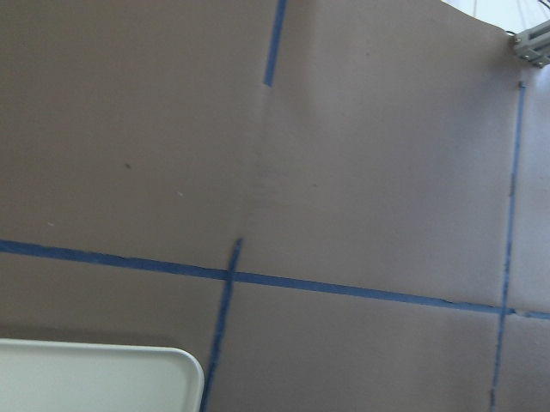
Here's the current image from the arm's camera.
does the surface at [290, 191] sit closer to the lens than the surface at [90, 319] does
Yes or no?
no
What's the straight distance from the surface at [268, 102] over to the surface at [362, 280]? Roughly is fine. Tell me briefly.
Roughly 9 inches.
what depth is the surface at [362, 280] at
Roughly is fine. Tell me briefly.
Depth: 18 inches.
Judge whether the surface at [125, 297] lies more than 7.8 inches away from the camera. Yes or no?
yes
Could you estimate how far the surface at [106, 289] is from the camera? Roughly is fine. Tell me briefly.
Its depth is about 14 inches.
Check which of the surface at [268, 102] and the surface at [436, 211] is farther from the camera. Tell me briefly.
The surface at [436, 211] is the more distant one.
